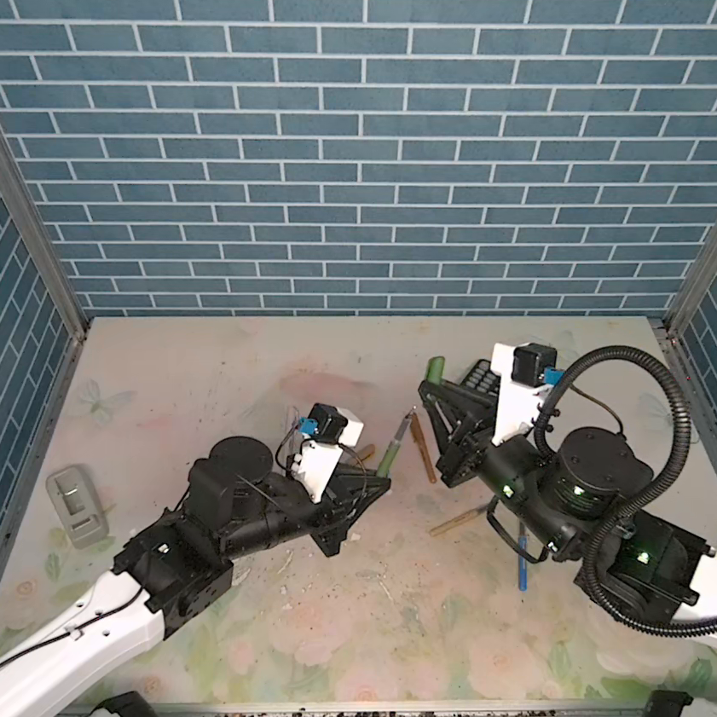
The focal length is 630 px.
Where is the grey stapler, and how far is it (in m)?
(72, 490), 0.969 m
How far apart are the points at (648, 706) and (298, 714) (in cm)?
42.3
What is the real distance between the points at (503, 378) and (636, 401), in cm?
66.5
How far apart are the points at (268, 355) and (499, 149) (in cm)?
54.0
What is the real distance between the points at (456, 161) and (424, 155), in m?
0.054
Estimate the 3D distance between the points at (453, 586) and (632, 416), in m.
0.464
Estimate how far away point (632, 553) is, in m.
0.509
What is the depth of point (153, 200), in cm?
106.2
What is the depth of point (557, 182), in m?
1.037
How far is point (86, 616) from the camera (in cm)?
49.2
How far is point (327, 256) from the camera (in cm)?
115.1
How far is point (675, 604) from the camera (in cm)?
47.7
